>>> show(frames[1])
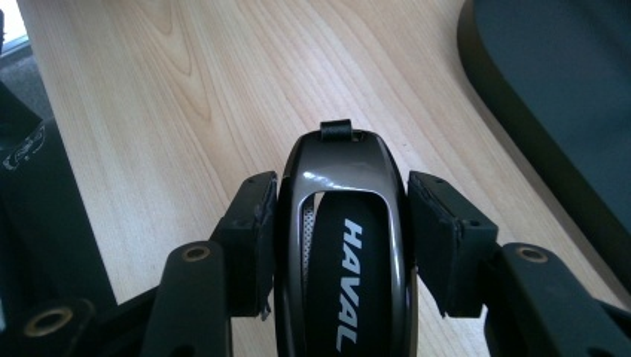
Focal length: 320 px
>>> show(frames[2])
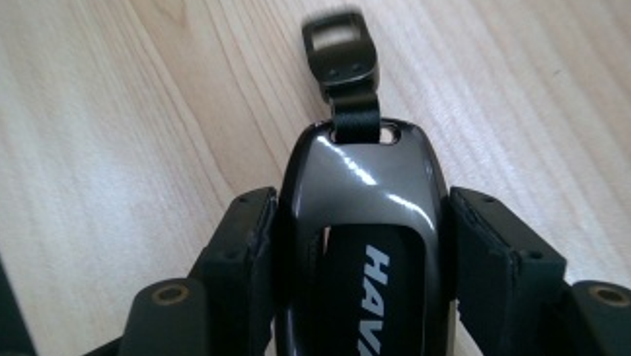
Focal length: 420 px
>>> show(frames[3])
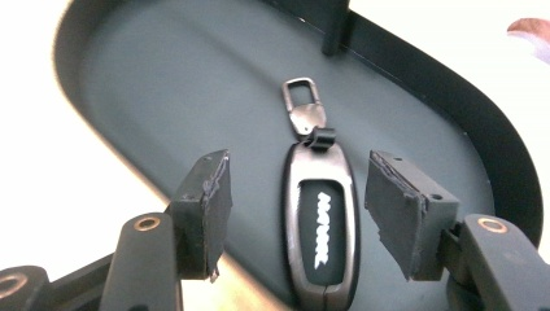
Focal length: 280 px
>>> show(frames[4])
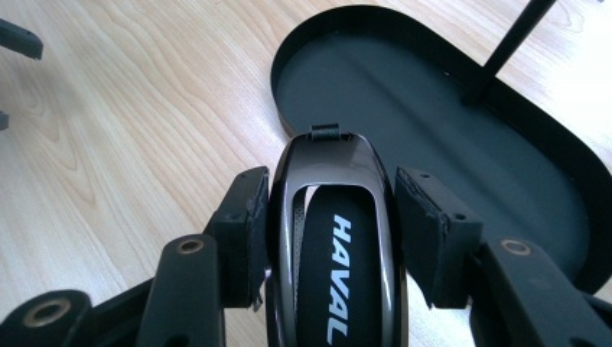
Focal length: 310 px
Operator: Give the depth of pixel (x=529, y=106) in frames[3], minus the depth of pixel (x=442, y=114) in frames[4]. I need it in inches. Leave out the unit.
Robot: -5.2
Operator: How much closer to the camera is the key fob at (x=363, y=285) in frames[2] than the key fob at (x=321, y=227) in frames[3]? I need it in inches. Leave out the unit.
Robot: 2.1
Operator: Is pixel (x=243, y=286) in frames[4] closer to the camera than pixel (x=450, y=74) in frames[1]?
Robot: Yes.
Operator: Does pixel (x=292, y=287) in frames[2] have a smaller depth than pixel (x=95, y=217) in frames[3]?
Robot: Yes.
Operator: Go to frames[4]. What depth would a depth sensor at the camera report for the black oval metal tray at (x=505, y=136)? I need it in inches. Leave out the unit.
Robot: 10.5
